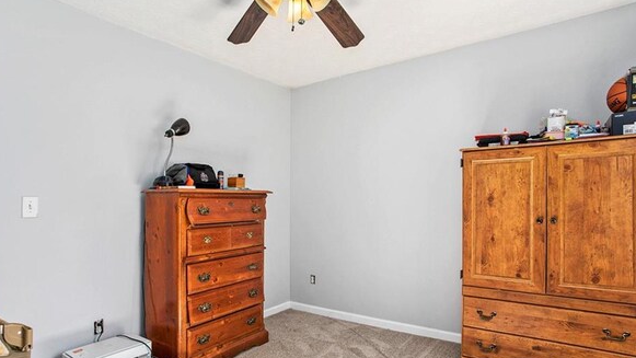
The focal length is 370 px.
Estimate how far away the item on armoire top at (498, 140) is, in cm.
252.5
